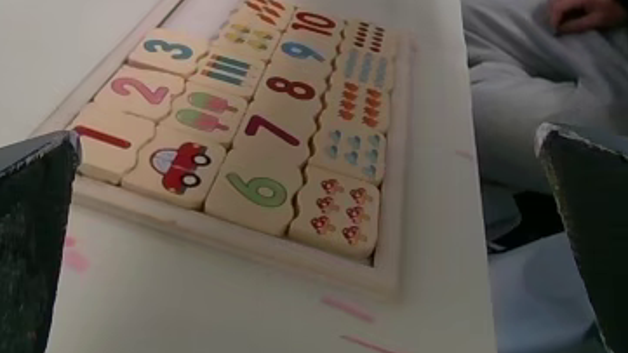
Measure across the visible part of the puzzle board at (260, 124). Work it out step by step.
Actual size ≈ 12.8 cm
Edge pixels: (89, 76), (404, 166)
Size in pixels = sqrt((404 - 89)^2 + (166 - 76)^2) = 328 px
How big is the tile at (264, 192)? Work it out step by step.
Actual size ≈ 2.7 cm
Edge pixels: (217, 177), (293, 202)
Size in pixels = sqrt((293 - 217)^2 + (202 - 177)^2) = 80 px
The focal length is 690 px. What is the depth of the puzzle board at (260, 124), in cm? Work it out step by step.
Depth = focal length * actual size / size in pixels = 690 * 12.8 / 328 = 26.9 cm
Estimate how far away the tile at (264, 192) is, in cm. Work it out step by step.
Depth = focal length * actual size / size in pixels = 690 * 2.7 / 80 = 23.3 cm
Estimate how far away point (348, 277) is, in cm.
20.8
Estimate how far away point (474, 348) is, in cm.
19.7
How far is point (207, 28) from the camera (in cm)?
33.4
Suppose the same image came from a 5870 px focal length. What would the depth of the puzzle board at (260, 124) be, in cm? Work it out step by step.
Depth = focal length * actual size / size in pixels = 5870 * 12.8 / 328 = 229.1 cm
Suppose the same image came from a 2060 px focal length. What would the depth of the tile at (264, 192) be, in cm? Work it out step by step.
Depth = focal length * actual size / size in pixels = 2060 * 2.7 / 80 = 69.5 cm
